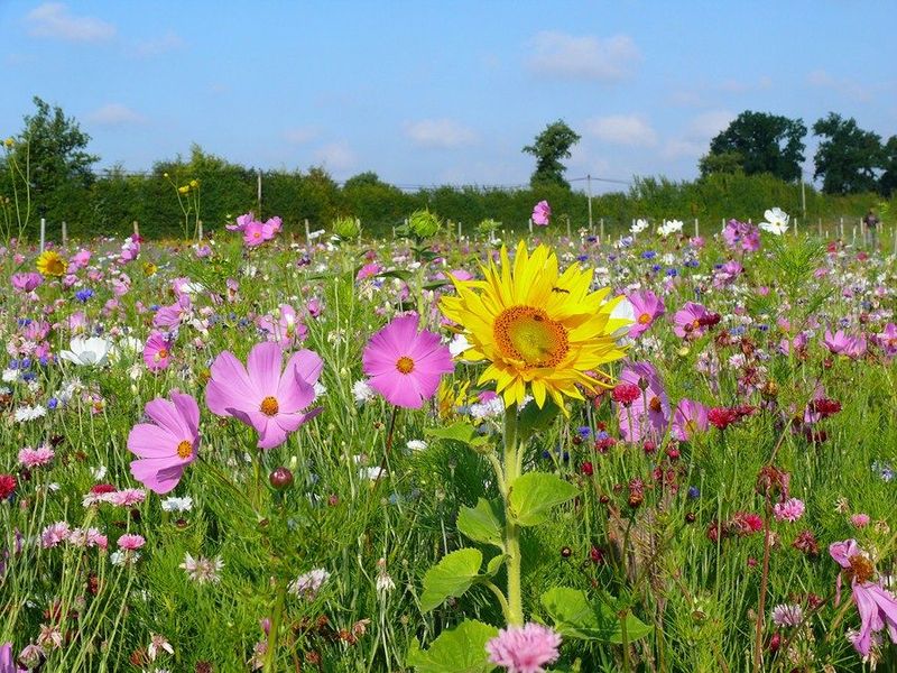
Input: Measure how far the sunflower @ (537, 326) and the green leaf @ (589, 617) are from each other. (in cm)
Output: about 21.8 cm
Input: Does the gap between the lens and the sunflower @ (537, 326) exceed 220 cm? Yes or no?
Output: no
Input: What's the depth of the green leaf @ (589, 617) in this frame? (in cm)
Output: about 96.4 cm
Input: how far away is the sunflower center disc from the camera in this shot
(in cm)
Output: about 98.0 cm
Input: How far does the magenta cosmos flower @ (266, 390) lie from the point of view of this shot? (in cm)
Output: about 105.2 cm
